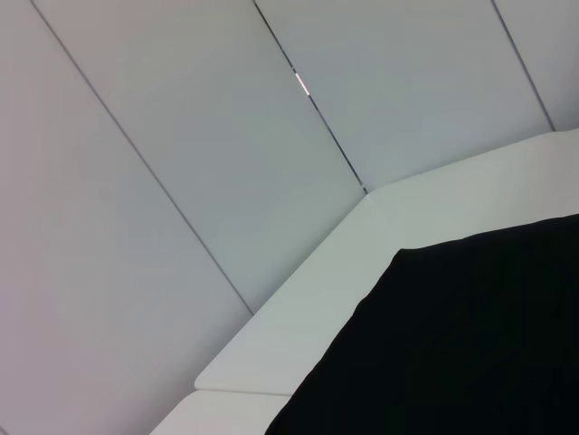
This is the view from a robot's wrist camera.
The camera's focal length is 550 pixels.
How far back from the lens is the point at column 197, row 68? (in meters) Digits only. 0.995
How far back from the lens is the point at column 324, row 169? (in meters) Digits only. 1.153
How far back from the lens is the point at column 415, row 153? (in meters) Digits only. 1.088
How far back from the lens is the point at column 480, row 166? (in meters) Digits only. 0.954
